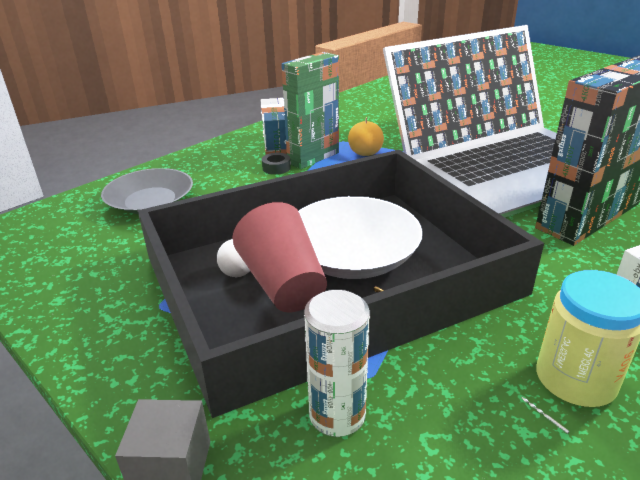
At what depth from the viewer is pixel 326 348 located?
43.1 cm

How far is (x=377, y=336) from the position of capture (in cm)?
56.3

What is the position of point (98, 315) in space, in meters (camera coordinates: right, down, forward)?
(-0.263, 0.090, 0.642)

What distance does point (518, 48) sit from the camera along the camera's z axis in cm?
103.5

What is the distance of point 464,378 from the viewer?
1.799ft

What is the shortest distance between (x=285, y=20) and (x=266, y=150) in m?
2.58

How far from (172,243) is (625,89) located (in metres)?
0.59

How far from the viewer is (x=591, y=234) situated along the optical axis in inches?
30.09

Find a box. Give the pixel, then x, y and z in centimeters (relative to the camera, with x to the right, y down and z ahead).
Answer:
[594,154], at (34.1, -10.6, 67.3)

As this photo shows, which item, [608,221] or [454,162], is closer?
[608,221]

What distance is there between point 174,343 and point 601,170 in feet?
1.86

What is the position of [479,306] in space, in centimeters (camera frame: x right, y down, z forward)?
(18.3, 7.6, 61.9)

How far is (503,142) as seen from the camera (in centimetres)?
101.1

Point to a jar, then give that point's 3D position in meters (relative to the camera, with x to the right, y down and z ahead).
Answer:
(590, 338), at (0.234, 0.085, 0.468)

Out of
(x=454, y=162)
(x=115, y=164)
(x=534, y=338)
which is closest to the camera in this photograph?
(x=534, y=338)

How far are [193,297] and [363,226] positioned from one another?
256mm

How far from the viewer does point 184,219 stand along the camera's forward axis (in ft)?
2.37

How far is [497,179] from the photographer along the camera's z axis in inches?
34.91
